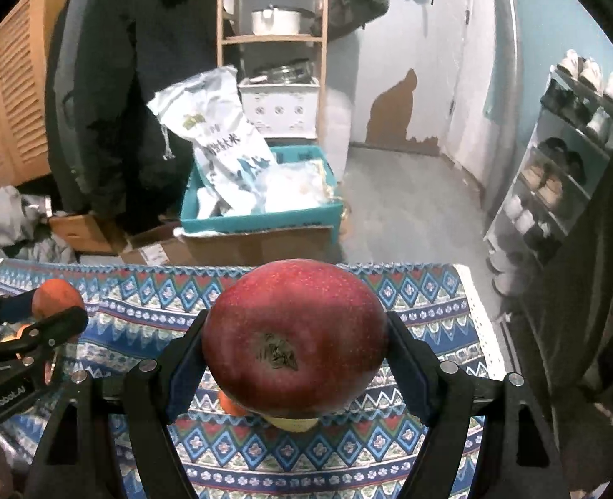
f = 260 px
| camera-nearest of the spot at (335, 129) and the spot at (331, 409) | spot at (331, 409) |
| distance camera to the spot at (165, 357) (metres) | 0.075 |
| the spot at (381, 69) depth from viewpoint (metres) | 1.193 |
| point-to-point distance the spot at (493, 284)–the spot at (335, 129) (metres) | 0.939 |
| lens-to-spot at (361, 112) distance (metres) | 1.407 |
| closest to lens, the spot at (493, 284) or the spot at (358, 410) | spot at (358, 410) |
| distance the spot at (361, 112) to the spot at (358, 410) (metres) | 1.571 |
| est. distance the spot at (381, 69) to the spot at (165, 357) (metres) | 1.637 |
